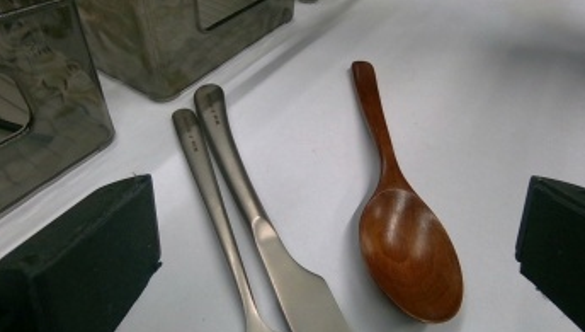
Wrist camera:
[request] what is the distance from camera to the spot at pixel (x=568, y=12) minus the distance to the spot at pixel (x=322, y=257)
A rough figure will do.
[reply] Depth difference is 0.21 m.
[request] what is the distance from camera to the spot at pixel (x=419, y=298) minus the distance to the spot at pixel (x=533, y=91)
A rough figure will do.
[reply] Depth difference is -0.13 m.
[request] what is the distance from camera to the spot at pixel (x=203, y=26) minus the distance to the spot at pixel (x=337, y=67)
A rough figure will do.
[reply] Depth difference is -0.05 m.
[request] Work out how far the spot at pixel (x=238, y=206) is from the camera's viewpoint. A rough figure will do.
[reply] Close to 0.17 m.
